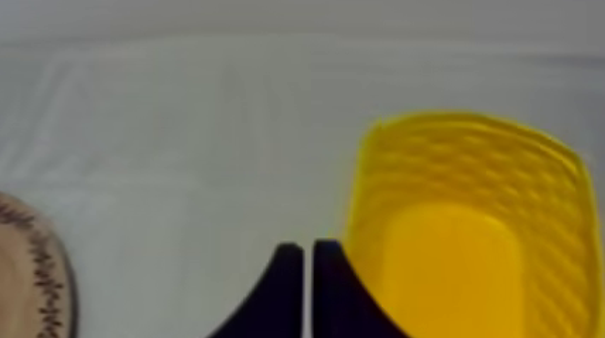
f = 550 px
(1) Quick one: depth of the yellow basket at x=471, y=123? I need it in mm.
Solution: roughly 404 mm
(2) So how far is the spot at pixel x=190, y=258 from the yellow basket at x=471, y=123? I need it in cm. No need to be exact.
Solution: roughly 25 cm
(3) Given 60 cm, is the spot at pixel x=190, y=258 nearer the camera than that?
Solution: yes
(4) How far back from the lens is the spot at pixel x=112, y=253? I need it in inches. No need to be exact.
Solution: roughly 17 in
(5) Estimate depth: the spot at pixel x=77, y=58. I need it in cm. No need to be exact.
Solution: roughly 60 cm
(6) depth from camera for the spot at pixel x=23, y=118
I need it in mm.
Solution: roughly 548 mm
